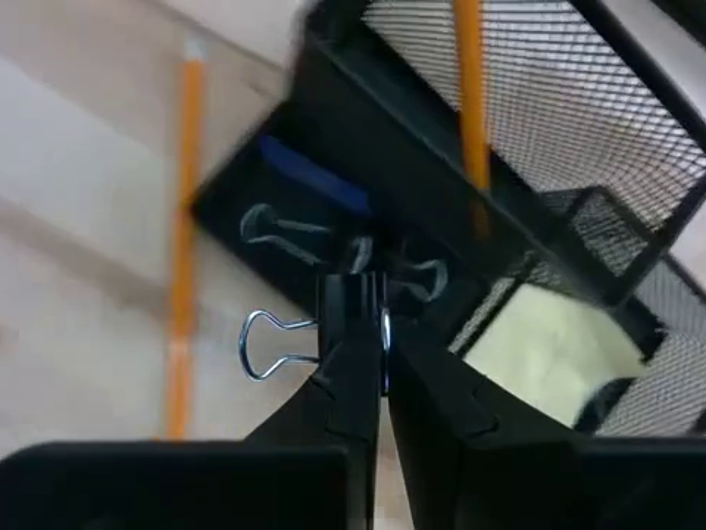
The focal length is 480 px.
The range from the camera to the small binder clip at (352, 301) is 105 millimeters.
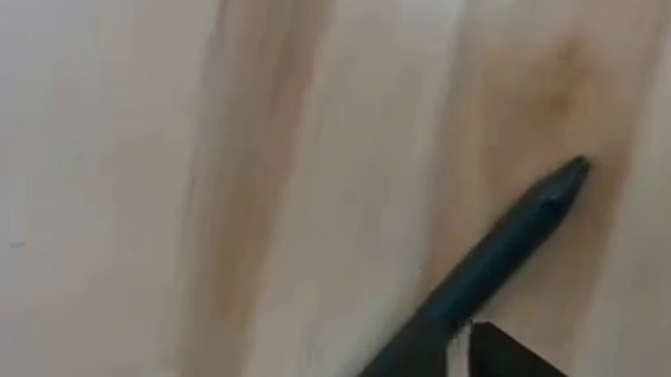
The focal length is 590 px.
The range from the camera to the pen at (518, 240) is 114 millimeters.
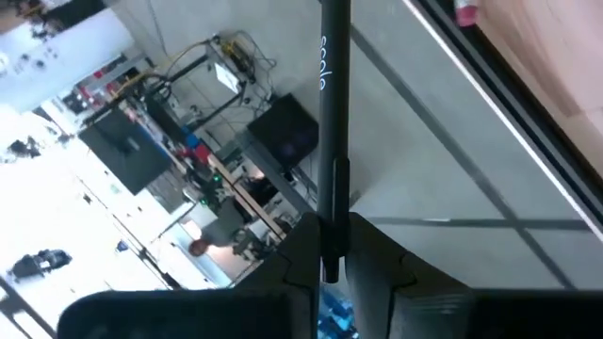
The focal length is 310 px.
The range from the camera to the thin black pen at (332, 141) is 99 millimeters.
